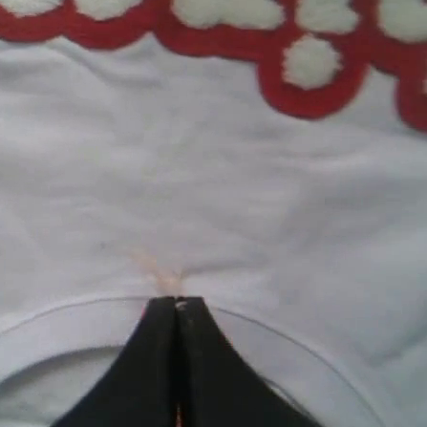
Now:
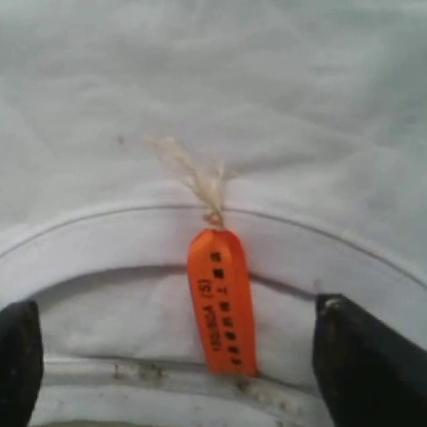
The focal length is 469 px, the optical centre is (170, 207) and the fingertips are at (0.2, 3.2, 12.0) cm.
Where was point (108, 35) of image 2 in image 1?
[101, 168]
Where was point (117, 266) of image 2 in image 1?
[92, 346]
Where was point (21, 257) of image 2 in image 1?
[11, 339]
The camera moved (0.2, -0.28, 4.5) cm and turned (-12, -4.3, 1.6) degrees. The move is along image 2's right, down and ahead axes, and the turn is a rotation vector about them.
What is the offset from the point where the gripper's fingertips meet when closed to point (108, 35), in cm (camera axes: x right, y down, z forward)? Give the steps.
In image 1: (101, 168)
Lens distortion: small
Corrected for the turn = (101, 168) rotated by (12, 4.3, -1.6) degrees = (132, 68)
Disparity in y = 68 - 35 = 33 px
Pixels from centre = 68 - 207 = -139 px
Depth = (focal length × move down - pixels from centre × move ahead) / disparity = (469 × (-0.28) - (-139) × 4.5) / 33 = (-131.32 - (-625.5)) / 33 = 494.18 / 33 = 15.0 cm
Right of the camera = (x - centre x) × depth / focal length = (108 - 170) × 15.0 / 469 = -2.0 cm
Down from the camera = (y - centre y) × depth / focal length = (35 - 207) × 15.0 / 469 = -5.5 cm
From the fingertips = (right, down, depth) - fingertips = (-2.0, -5.5, 15.0) - (0.2, 3.2, 12.0) = (-2.2, -8.7, 3.0) cm
Is that point where the fingertips would close? no
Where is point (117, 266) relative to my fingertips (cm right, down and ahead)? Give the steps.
In image 1: (92, 346)
Lens distortion: small
Corrected for the turn = (92, 346) rotated by (12, 4.3, -1.6) degrees = (133, 245)
Disparity in y = 245 - 266 = -21 px
Pixels from centre = 245 - 207 = 38 px
Depth = (focal length × move down - pixels from centre × move ahead) / disparity = (469 × (-0.28) - 38 × 4.5) / (-21) = (-131.32 - 171) / (-21) = -302.32 / (-21) = 14.4 cm
Right of the camera = (x - centre x) × depth / focal length = (117 - 170) × 14.4 / 469 = -1.6 cm
Down from the camera = (y - centre y) × depth / focal length = (266 - 207) × 14.4 / 469 = 1.8 cm
From the fingertips = (right, down, depth) - fingertips = (-1.6, 1.8, 14.4) - (0.2, 3.2, 12.0) = (-1.8, -1.4, 2.4) cm
Is that point where the fingertips would close? no
